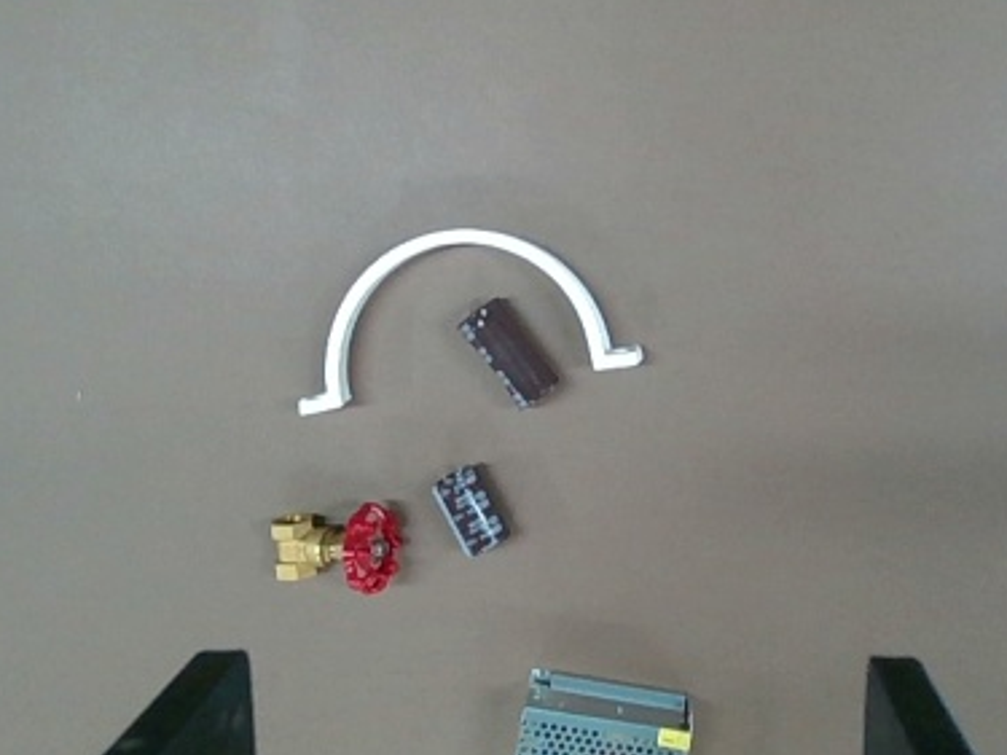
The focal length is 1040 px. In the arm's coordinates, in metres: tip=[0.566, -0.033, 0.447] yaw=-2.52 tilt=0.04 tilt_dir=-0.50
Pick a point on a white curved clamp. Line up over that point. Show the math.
White curved clamp: pixel (605, 356)
Going straight down, the gripper lands at: (620, 383)
Offset right in the picture ≈ -0.007 m
Offset up in the picture ≈ 0.019 m
Picture right, in the arm's axes = (cos(yaw), sin(yaw)) = (cos(-2.52), sin(-2.52)) = (-0.813, -0.582)
Picture up, in the arm's axes = (-sin(yaw), cos(yaw)) = (0.582, -0.813)
Move = offset right * picture right + offset up * picture up = -0.007 * (-0.813, -0.582) + 0.019 * (0.582, -0.813) = (0.017, -0.011) m
Goal = tip + move = (0.566, -0.033) + (0.017, -0.011) = (0.583, -0.044) m
Distance to move = sqrt(0.017^2 + (-0.011)^2) = 0.02025 m
Lined up before the move (within 0.02 m)? 0.02025 >= 0.02, so no
